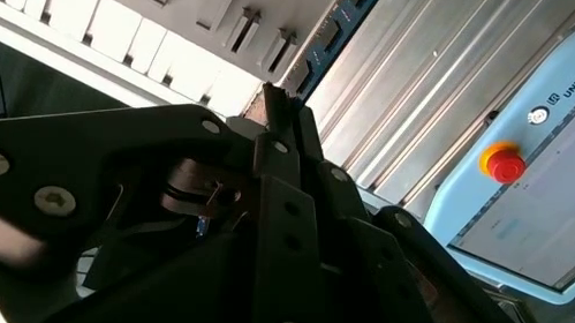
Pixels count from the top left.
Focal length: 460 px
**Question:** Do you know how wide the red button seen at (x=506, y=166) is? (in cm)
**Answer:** Something like 3.0 cm.

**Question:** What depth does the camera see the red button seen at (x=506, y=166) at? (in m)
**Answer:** I'd say 0.395 m.

